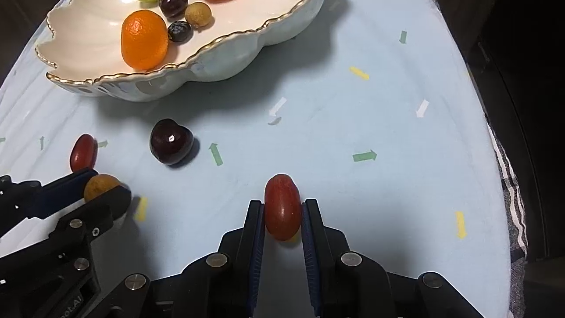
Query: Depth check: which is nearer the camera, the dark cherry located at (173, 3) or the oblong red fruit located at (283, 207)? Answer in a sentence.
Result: Comparing the dark cherry located at (173, 3) and the oblong red fruit located at (283, 207), the smaller distance from the camera belongs to the oblong red fruit.
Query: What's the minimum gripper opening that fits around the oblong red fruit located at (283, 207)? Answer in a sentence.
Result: A gripper closing on the oblong red fruit located at (283, 207) needs an opening of about 0.016m.
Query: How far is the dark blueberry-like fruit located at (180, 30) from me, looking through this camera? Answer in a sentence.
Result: From the viewpoint of this photo, the dark blueberry-like fruit located at (180, 30) is 0.201m away.
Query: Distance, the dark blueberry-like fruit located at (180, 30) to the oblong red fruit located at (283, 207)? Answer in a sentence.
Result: The oblong red fruit located at (283, 207) lies at a distance from the dark blueberry-like fruit located at (180, 30) of about 0.170m.
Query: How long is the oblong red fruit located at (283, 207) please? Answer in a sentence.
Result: Measured along its longest side, the oblong red fruit located at (283, 207) is about 0.032m.
